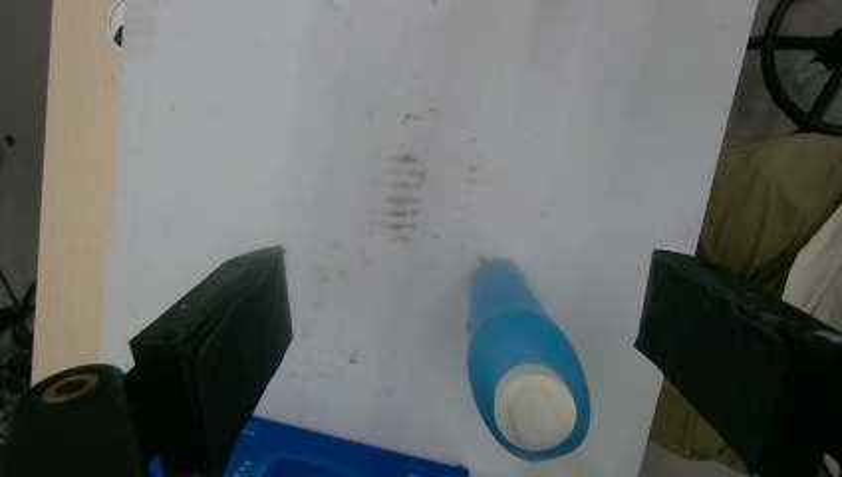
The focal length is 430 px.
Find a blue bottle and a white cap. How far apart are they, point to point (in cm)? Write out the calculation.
Blue bottle: pixel (525, 368), depth ≈ 18.1 cm
White cap: pixel (533, 398), depth ≈ 16.7 cm
Difference in the image plane ≈ 0.8 cm
Depth difference = 18.1 − 16.7 = 1.4 cm
Total distance = √(difference in the image plane² + depth difference²) = √(0.8² + 1.4²) = 1.6 cm
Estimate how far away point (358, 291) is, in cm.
37.3
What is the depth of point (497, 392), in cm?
18.1
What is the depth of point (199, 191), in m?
0.38
